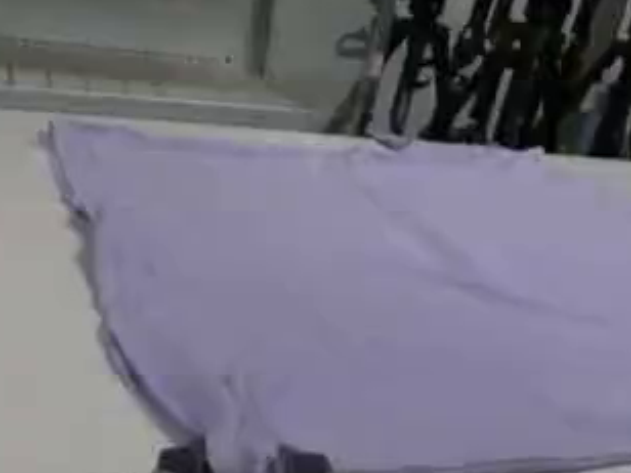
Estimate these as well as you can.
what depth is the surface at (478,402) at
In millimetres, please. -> I'd estimate 300 millimetres.
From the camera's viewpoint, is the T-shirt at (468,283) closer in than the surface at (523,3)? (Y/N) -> Y
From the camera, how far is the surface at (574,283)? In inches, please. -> About 18 inches from the camera.
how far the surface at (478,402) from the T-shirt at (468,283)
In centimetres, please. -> 13 centimetres
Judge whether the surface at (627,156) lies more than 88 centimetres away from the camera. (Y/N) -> Y
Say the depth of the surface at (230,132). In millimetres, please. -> Estimated at 664 millimetres.
